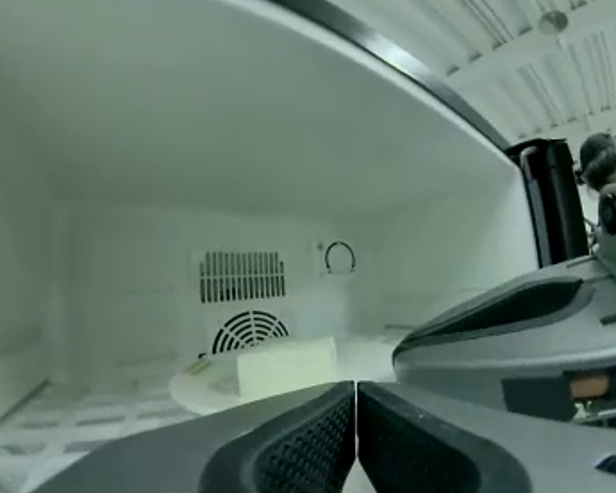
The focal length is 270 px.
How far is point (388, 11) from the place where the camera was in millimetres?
1920

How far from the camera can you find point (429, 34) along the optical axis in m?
2.111

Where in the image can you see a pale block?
(290,367)

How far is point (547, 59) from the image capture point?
200.5 centimetres

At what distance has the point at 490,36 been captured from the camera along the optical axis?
1967 mm

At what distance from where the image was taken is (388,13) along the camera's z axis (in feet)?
6.341

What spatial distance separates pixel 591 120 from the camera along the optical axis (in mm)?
2675

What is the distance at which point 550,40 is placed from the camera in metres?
1.587

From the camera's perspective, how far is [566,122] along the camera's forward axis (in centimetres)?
304.5

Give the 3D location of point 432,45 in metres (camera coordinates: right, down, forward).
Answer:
(1.225, -2.137, 2.240)

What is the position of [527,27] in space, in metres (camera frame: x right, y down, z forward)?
(2.104, -2.282, 1.712)

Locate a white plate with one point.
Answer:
(249, 384)

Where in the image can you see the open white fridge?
[140,158]
